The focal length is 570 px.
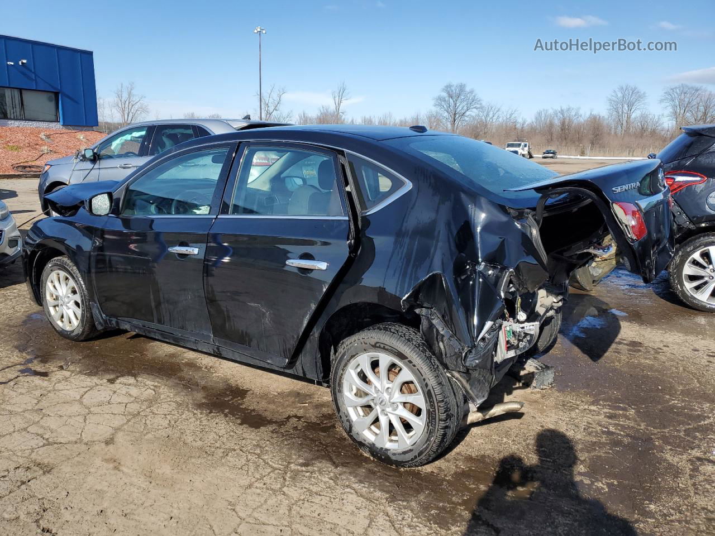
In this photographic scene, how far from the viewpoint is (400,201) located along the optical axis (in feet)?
10.1

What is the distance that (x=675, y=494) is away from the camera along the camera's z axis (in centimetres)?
287

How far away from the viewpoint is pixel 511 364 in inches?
131

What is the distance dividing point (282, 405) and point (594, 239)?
2.28 m

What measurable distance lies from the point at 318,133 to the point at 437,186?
0.92 metres

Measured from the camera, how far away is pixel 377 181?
319cm

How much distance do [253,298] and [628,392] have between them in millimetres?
2731

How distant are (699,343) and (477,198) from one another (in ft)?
11.1

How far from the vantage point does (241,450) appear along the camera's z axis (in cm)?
329

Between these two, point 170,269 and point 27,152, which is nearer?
point 170,269

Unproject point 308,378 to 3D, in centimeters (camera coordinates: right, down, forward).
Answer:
(-33, 73, 377)

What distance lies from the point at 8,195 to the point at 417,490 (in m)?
15.9

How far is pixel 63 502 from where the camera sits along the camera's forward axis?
279cm

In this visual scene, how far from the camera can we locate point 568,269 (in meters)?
3.63

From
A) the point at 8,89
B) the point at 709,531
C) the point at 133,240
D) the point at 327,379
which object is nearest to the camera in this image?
the point at 709,531

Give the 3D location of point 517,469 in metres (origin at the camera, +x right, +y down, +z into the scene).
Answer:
(0.87, 1.10, 3.10)

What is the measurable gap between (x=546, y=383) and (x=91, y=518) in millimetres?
2713

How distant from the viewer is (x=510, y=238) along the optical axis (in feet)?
9.50

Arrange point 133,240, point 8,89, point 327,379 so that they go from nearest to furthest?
point 327,379 < point 133,240 < point 8,89

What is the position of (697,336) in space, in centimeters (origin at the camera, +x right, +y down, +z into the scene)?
(313, 63, 526)

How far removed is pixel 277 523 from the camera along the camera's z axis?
265 cm

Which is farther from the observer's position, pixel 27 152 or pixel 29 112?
pixel 29 112

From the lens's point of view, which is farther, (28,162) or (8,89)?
(8,89)
